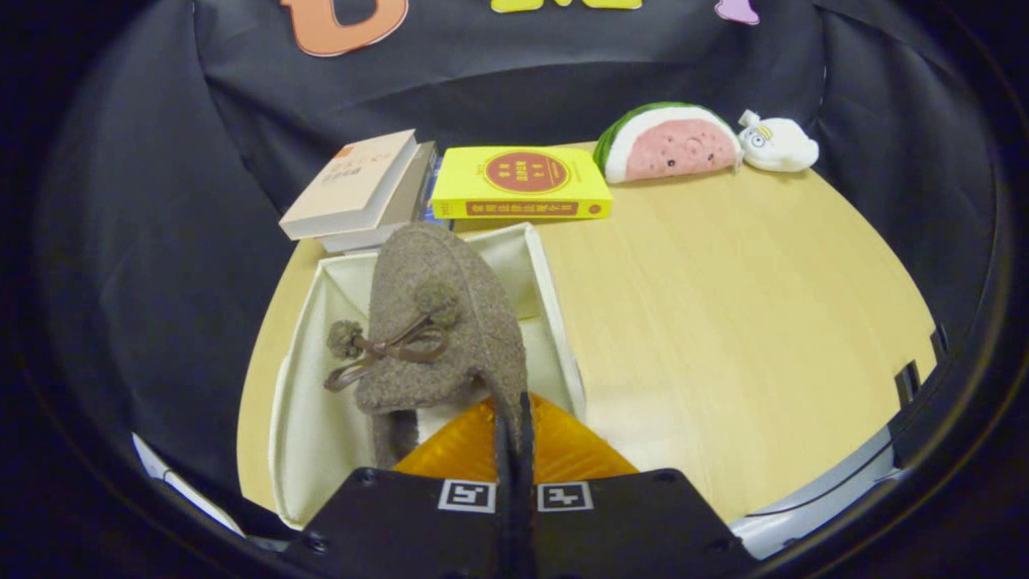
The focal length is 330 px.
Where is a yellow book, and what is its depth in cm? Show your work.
Pixel: (530, 183)
Endpoints: (436, 182), (605, 182)
Apparent size = 605 - 436 = 169 px
Actual size: about 26.7 cm
Depth = focal length * actual size / apparent size = 330 * 26.7 / 169 = 52.1 cm
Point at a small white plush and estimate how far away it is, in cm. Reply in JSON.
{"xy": [781, 150], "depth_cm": 49.4}
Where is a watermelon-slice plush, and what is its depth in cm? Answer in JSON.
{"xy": [668, 139], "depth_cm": 49.3}
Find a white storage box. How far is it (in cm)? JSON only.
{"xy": [318, 441], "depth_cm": 15.9}
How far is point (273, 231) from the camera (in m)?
0.703
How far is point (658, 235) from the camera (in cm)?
46.1
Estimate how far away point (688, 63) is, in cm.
63.7
